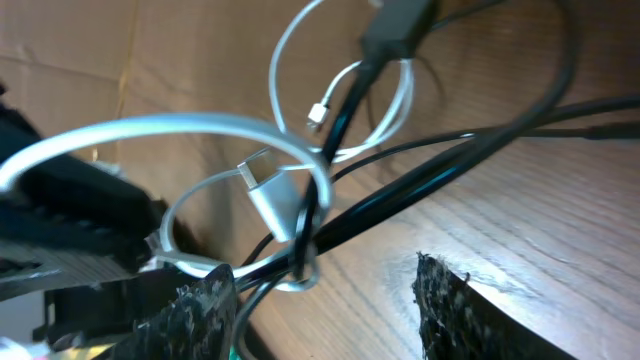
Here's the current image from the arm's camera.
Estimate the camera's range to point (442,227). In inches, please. Roughly 8.0 inches from the viewpoint.
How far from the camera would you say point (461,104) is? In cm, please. 19.7 centimetres from the camera.
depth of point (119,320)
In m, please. That's 0.354 metres.
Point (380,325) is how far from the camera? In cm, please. Looks like 23.3 centimetres.
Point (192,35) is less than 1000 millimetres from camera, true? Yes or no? yes
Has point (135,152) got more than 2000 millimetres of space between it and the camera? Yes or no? no
